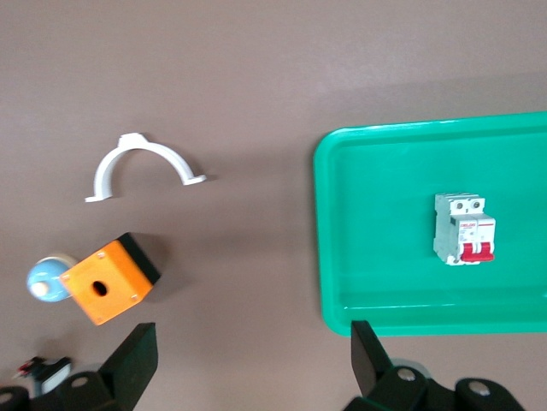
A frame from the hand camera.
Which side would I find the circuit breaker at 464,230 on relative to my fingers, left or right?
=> right
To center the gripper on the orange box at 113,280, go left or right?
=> left
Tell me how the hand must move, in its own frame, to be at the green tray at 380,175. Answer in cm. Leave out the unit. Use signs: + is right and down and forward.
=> (13.8, -7.0, 23.7)
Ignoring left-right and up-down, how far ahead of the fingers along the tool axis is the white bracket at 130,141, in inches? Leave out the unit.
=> 9.7
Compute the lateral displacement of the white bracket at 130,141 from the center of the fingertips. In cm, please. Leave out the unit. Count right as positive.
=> -16.1
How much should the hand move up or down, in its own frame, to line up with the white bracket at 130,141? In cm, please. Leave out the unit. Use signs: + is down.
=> -11.0
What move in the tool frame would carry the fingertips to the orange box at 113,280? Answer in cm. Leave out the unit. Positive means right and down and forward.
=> (-17.8, 5.2, 22.0)
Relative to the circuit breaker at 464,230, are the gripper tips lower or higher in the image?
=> lower
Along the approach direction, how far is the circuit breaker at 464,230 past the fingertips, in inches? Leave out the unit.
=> 6.8
